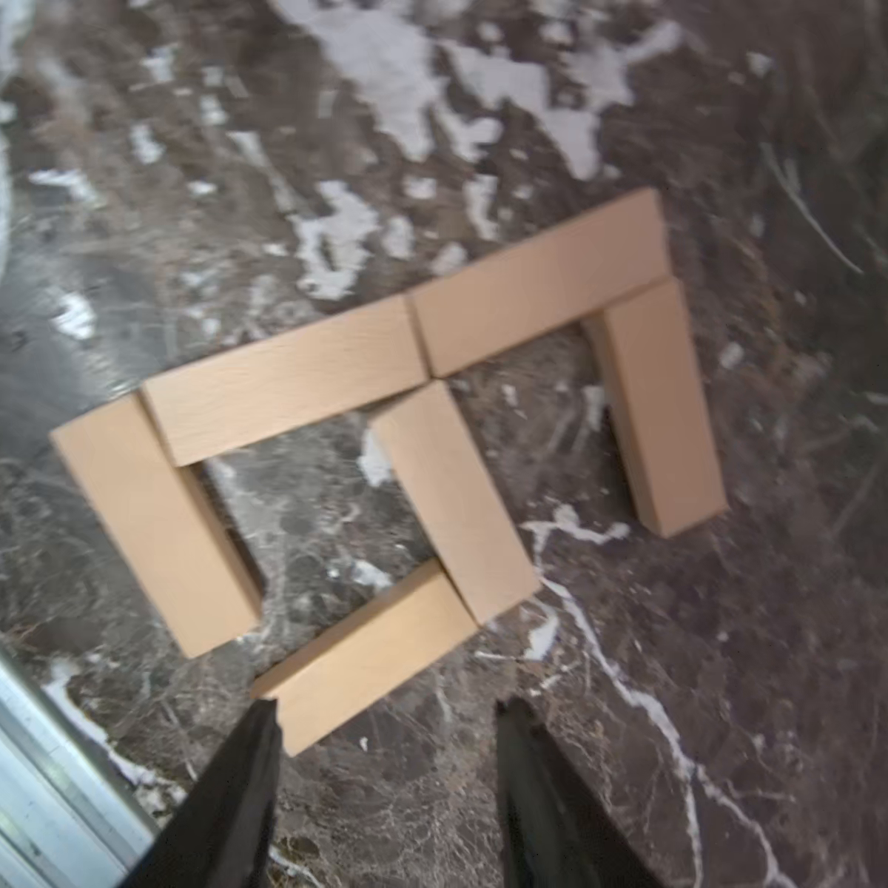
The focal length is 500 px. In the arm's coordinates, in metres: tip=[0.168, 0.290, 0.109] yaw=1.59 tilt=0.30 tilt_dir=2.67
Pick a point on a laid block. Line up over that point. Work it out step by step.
Laid block: at (146, 497)
Going straight down, the gripper lands at: (350, 526)
Error right in the image ≈ -0.071 m
Error up in the image ≈ 0.018 m
Image right, in the arm's axes = (cos(yaw), sin(yaw)) = (cos(1.59), sin(1.59)) = (-0.019, 1.000)
Image up, in the arm's axes = (-sin(yaw), cos(yaw)) = (-1.000, -0.019)
Move = error right × image right + error up × image up = -0.071 × (-0.019, 1.000) + 0.018 × (-1.000, -0.019) = (-0.017, -0.071) m
New position = tip + move = (0.168, 0.290) + (-0.017, -0.071) = (0.151, 0.219) m
Length of the move = √((-0.017)² + (-0.071)²) = 0.073 m
Lined up before moving (within 0.02 m)? 0.073 ≥ 0.02, so no
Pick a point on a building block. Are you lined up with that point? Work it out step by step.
Building block: at (422, 433)
Going straight down, the gripper lands at: (350, 526)
Error right in the image ≈ 0.024 m
Error up in the image ≈ 0.038 m
Image right, in the arm's axes = (cos(yaw), sin(yaw)) = (cos(1.59), sin(1.59)) = (-0.019, 1.000)
Image up, in the arm's axes = (-sin(yaw), cos(yaw)) = (-1.000, -0.019)
Move = error right × image right + error up × image up = 0.024 × (-0.019, 1.000) + 0.038 × (-1.000, -0.019) = (-0.038, 0.023) m
New position = tip + move = (0.168, 0.290) + (-0.038, 0.023) = (0.130, 0.313) m
Length of the move = √((-0.038)² + 0.023²) = 0.044 m
Lined up (within 0.02 m)? 0.044 ≥ 0.02, so no
